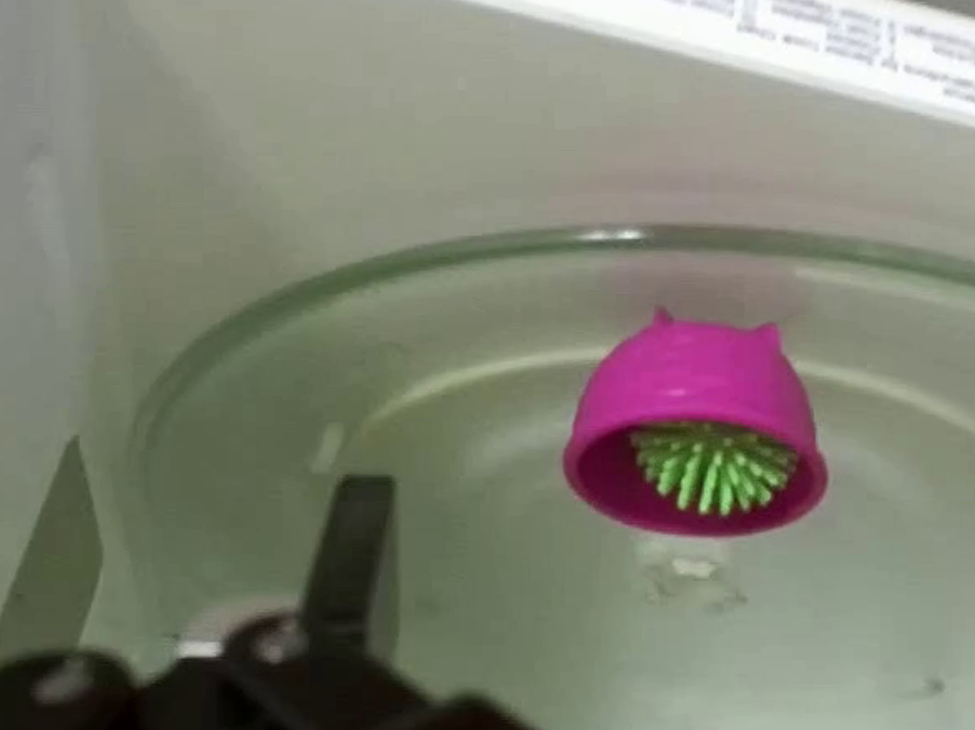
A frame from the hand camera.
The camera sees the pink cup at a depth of 27.4 centimetres.
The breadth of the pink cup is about 5.4 centimetres.
